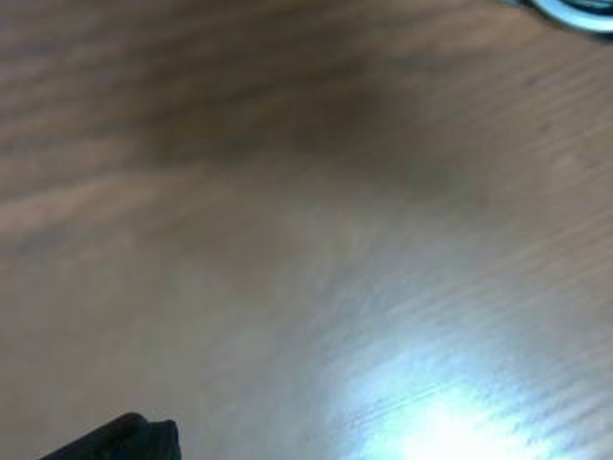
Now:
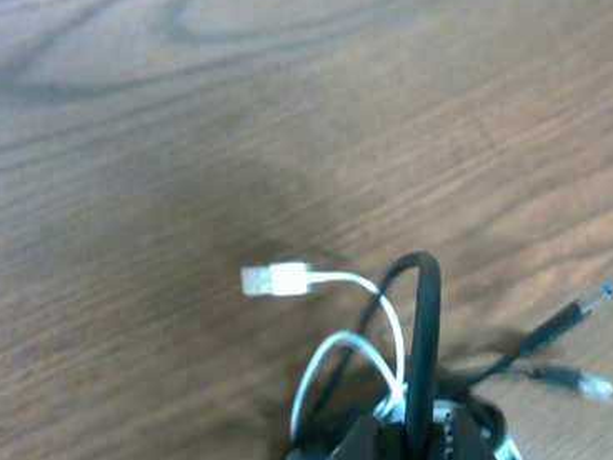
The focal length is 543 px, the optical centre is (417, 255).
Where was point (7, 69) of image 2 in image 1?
out of view
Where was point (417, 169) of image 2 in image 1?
out of view
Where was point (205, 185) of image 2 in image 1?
out of view
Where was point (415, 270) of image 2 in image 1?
out of view
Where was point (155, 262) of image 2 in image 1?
out of view
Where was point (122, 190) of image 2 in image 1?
out of view
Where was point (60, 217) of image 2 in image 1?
out of view
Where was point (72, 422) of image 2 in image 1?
out of view
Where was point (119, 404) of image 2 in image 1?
out of view
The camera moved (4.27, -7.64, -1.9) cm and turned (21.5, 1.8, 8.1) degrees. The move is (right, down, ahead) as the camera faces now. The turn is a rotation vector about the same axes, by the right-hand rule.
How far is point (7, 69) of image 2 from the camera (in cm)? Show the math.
Match in image 1: out of view, so can't triangulate
Estimated depth ~ 29.1 cm
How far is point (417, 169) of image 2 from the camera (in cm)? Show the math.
Match in image 1: out of view, so can't triangulate
Estimated depth ~ 30.5 cm
